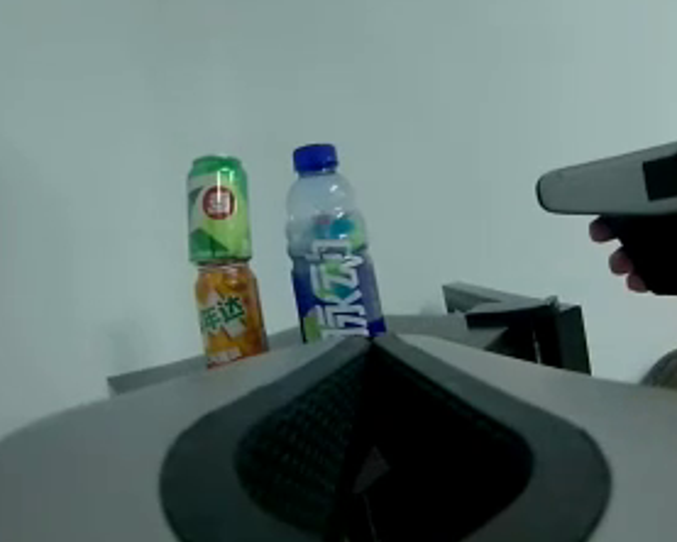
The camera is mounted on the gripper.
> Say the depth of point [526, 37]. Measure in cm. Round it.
It's about 78 centimetres away.
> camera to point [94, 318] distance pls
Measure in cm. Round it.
Around 50 centimetres.
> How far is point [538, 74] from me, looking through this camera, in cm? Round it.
It's about 79 centimetres away.
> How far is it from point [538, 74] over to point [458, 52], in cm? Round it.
I'd say 24 centimetres.
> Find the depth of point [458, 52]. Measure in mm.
778 millimetres or so.
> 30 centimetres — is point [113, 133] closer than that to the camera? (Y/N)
N
